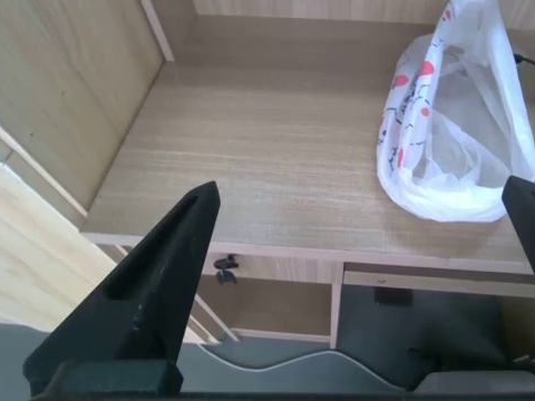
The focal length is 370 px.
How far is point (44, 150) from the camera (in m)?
0.389
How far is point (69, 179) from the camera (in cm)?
42.8
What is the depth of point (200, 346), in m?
1.059
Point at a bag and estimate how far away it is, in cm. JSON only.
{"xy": [454, 123], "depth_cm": 52.3}
